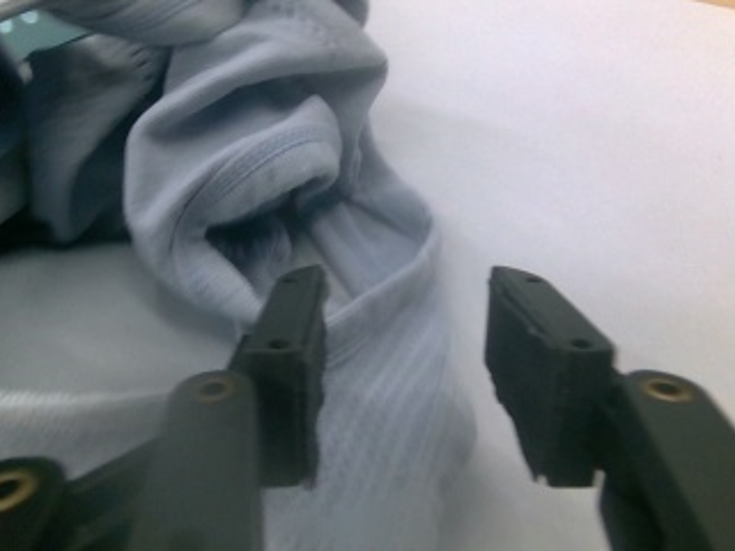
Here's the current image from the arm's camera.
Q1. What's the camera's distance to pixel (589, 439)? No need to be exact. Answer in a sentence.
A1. The z-distance from the camera to pixel (589, 439) is 7 cm.

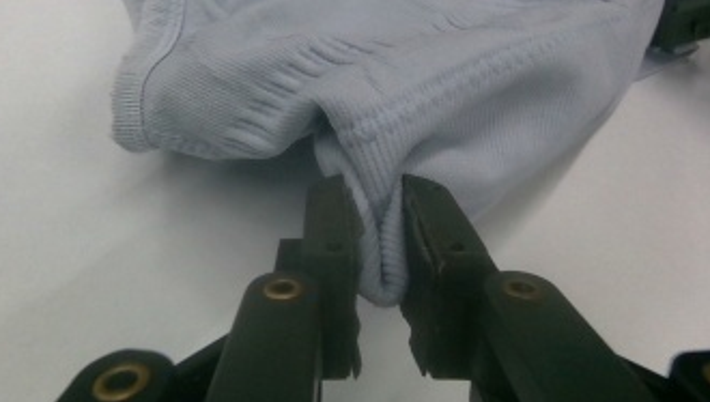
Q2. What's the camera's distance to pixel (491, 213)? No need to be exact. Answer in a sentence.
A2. The z-distance from the camera to pixel (491, 213) is 19 cm.

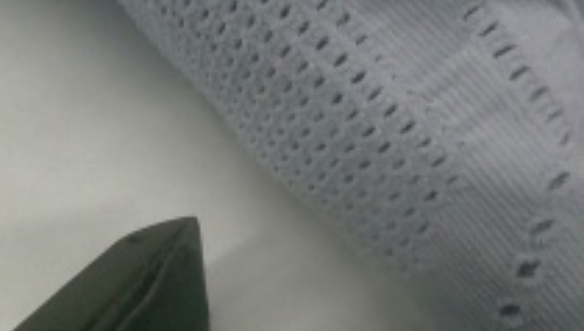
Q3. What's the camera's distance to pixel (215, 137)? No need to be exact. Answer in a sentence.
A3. The z-distance from the camera to pixel (215, 137) is 13 cm.

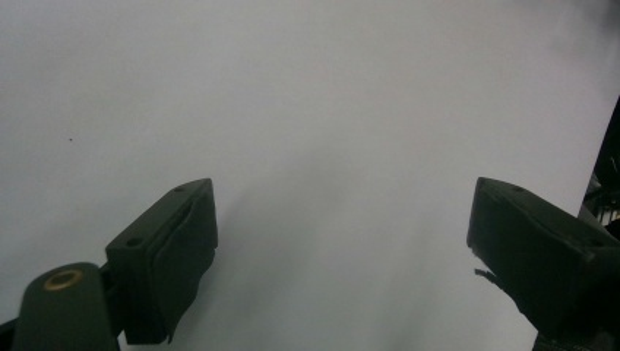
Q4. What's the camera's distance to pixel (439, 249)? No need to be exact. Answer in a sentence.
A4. The z-distance from the camera to pixel (439, 249) is 16 cm.

